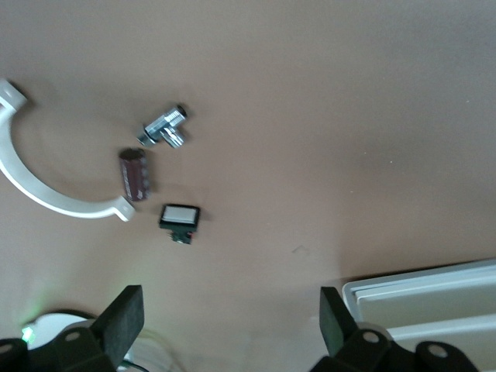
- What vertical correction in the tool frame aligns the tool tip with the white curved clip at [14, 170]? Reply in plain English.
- 68 millimetres up.
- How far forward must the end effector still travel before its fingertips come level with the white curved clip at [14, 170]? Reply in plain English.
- 205 millimetres.
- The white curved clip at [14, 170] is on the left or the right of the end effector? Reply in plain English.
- Left.
